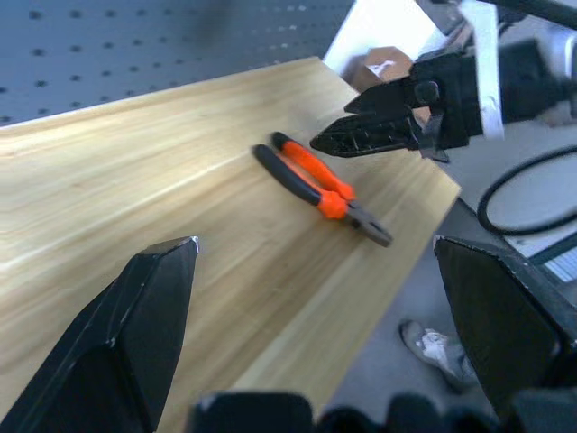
### Can you tell how far the surface at column 293, row 157 is from the camera?
36.0cm

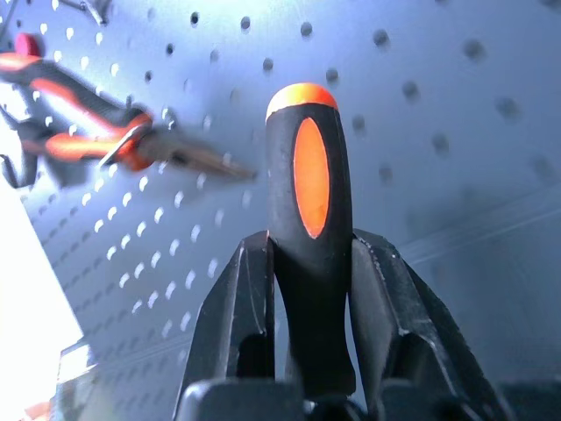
### Can you tell how far the surface at column 287, row 275 is from the camera?
8.9cm

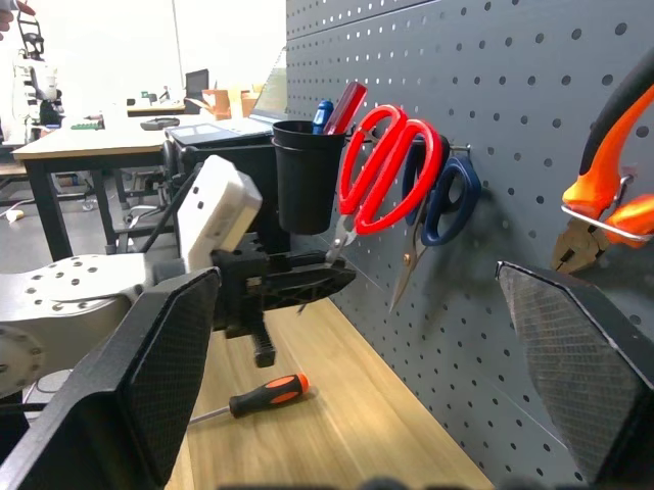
### Can you tell how far the surface at column 167, row 294 is from the camera?
8.0cm

